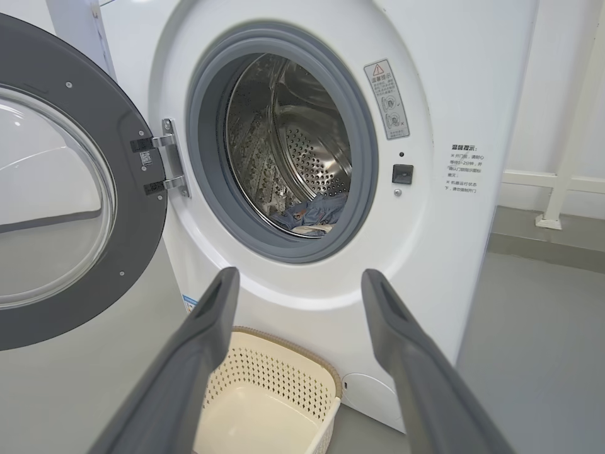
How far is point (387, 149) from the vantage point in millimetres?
353

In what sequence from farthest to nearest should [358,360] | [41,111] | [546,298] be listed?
[546,298], [358,360], [41,111]

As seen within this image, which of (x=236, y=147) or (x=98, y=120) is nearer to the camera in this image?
(x=98, y=120)

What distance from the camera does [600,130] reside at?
2.867 ft

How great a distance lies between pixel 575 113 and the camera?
0.83m

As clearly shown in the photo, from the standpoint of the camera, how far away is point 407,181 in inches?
13.98

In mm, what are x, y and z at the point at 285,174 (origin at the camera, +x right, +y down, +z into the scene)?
(-40, -129, 760)

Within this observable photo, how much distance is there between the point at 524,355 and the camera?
66.6 centimetres

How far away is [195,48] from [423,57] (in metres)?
0.31

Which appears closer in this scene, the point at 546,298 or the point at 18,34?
the point at 18,34

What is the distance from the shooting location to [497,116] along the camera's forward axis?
276 mm

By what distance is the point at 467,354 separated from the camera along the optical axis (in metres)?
0.67

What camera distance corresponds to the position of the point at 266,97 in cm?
66.7

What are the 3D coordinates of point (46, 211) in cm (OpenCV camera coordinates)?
(-36.2, -2.2, 41.4)

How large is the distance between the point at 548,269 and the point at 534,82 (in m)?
0.56

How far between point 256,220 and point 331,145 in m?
0.27

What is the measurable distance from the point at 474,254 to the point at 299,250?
244mm
